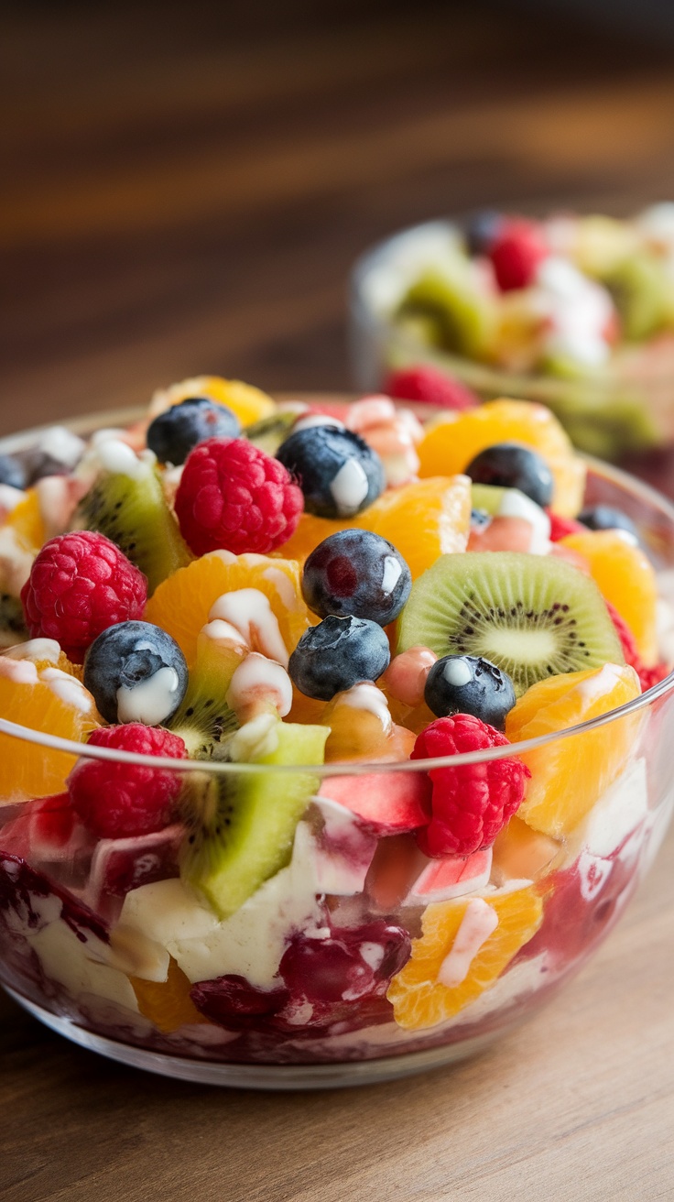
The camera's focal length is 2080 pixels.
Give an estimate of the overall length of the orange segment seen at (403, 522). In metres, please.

Approx. 0.040 m

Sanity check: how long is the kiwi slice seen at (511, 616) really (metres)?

Approx. 0.041 m

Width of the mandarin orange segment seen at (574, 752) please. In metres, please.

Approx. 0.023 m

